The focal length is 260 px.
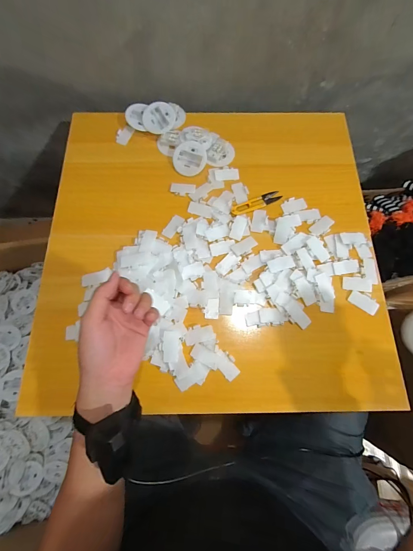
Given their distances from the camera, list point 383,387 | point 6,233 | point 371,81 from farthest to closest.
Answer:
point 6,233, point 371,81, point 383,387

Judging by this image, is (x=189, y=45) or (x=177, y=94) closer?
(x=189, y=45)

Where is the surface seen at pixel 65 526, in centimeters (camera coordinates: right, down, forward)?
(-15.3, 27.2, 28.2)

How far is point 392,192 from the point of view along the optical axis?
0.788 m

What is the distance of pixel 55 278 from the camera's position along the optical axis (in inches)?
17.95

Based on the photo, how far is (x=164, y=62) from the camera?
53.8 centimetres

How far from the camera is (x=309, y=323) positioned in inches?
17.11

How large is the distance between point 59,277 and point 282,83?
61.5 centimetres

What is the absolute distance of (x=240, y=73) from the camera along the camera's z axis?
559mm

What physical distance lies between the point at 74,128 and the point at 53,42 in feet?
0.508

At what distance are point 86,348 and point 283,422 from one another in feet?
1.156

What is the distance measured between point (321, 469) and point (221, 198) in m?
0.486

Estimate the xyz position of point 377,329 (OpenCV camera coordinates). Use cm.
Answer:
(28.2, 9.0, 43.0)

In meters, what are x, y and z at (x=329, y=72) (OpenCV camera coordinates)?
(0.257, -0.424, 0.544)

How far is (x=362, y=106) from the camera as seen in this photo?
620 millimetres

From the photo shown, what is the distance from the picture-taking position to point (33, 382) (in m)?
0.413

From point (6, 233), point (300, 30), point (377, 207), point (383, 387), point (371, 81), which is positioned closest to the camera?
point (383, 387)

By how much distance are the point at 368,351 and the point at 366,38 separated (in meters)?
0.569

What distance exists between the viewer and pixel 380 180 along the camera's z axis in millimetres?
929

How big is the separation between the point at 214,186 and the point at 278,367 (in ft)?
1.154

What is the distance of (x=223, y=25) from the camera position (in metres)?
0.476

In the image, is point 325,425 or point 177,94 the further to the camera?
point 177,94
